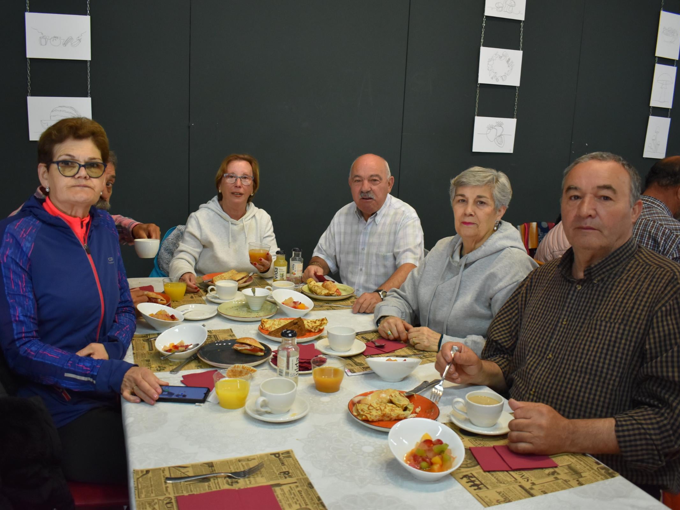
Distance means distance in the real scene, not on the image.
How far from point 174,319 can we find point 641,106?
212 inches

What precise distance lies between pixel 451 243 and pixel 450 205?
8.58ft

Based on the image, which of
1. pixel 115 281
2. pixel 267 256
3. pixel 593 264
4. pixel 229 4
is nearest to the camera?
pixel 593 264

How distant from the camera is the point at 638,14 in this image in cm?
513

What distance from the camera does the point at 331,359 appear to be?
177 cm

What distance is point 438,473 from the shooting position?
1.08m

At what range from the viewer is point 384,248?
3353mm

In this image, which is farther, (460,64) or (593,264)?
(460,64)

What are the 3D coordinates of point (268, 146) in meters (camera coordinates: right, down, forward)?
(-0.58, -0.88, 4.08)

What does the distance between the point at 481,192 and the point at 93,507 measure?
1763 mm

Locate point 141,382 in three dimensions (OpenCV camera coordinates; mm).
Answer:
(-579, 371, 1454)

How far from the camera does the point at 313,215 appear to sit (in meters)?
4.33

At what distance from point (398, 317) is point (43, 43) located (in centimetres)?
310

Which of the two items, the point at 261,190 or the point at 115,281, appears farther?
the point at 261,190

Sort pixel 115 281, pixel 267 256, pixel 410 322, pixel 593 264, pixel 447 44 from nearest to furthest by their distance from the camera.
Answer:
pixel 593 264 → pixel 115 281 → pixel 410 322 → pixel 267 256 → pixel 447 44

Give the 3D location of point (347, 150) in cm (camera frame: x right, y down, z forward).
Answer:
(6, -89, 431)

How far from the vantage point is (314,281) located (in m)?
2.67

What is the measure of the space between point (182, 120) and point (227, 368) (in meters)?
2.70

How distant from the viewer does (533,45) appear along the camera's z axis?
4.81 meters

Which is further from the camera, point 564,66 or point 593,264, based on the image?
point 564,66

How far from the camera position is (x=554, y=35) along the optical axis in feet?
16.0

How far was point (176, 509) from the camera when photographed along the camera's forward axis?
0.98m

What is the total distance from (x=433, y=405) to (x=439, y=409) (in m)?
0.03
